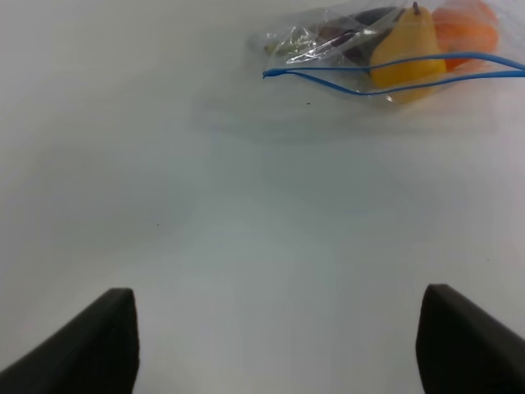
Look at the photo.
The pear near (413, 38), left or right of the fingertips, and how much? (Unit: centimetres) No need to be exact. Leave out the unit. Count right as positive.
13
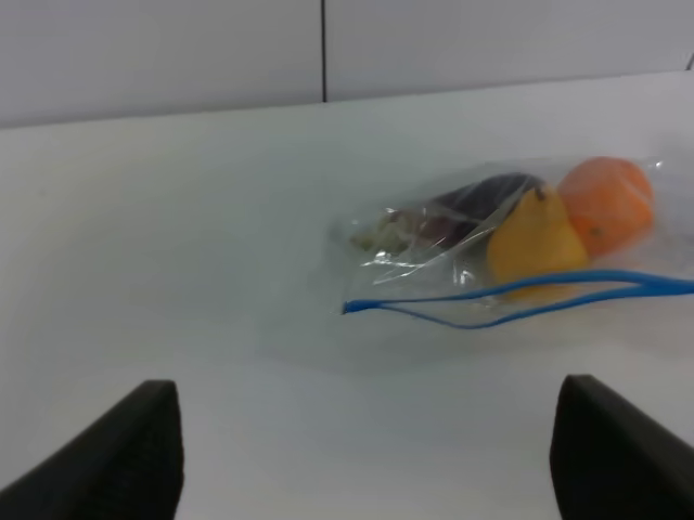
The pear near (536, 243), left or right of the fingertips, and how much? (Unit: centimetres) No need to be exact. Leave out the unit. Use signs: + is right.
13
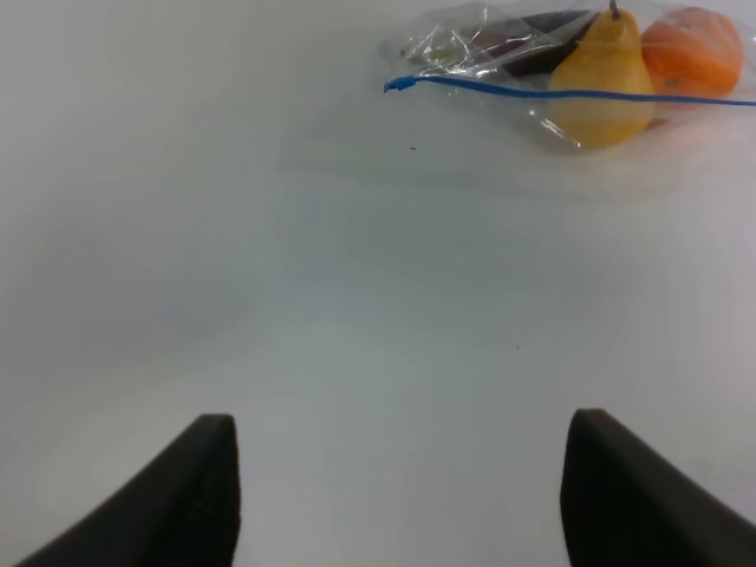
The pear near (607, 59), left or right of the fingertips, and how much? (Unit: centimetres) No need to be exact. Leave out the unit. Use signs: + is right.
14
